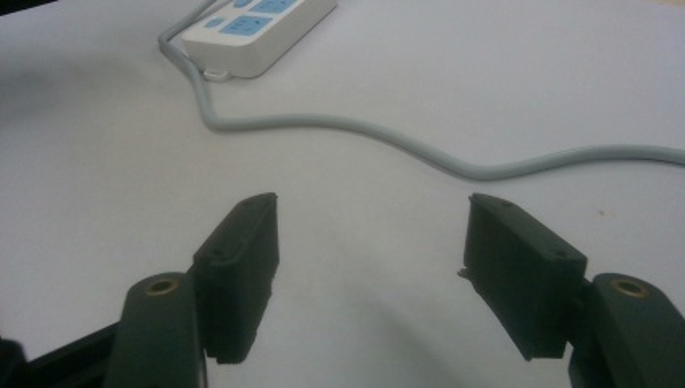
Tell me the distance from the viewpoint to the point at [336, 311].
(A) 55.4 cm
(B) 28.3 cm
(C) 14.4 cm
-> C
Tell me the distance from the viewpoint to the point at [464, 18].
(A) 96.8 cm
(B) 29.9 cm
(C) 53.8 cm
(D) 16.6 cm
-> B
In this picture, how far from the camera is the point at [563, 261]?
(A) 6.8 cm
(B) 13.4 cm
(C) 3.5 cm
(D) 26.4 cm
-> A
